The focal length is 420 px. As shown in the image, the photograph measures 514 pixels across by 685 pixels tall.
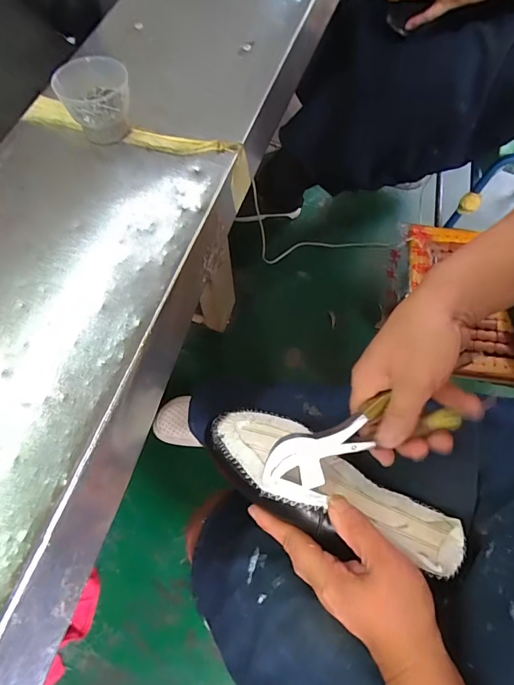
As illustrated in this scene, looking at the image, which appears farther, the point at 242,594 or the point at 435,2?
the point at 435,2

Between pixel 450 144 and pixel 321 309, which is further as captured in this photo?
pixel 321 309

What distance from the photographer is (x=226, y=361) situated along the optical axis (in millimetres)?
1031

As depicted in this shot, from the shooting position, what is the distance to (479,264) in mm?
299

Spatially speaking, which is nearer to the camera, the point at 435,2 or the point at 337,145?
the point at 435,2

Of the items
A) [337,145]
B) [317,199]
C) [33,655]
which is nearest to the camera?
[33,655]

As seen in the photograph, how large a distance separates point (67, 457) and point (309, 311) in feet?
2.82

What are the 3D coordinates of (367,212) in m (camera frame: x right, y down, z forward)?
(0.323, -0.381, 1.215)

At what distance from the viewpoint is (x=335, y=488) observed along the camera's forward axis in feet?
1.15

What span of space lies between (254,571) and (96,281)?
309 mm

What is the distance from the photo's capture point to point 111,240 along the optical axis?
35.4 cm

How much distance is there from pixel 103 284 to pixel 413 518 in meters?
0.32

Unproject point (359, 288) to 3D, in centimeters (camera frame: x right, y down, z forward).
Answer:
(27.4, -14.4, 110.9)

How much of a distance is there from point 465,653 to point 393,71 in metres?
0.92

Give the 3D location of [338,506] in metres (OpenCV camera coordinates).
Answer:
(0.064, 0.130, 0.328)

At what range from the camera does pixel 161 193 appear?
1.225ft

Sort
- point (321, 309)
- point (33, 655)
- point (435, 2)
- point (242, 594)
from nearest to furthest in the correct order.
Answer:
1. point (33, 655)
2. point (242, 594)
3. point (435, 2)
4. point (321, 309)

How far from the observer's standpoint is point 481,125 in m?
0.69

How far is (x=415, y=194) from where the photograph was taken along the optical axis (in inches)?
46.02

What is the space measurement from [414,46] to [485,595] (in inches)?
32.87

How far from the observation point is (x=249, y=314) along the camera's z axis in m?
1.06

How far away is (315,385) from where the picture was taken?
102.4cm

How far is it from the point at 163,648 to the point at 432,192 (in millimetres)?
1205
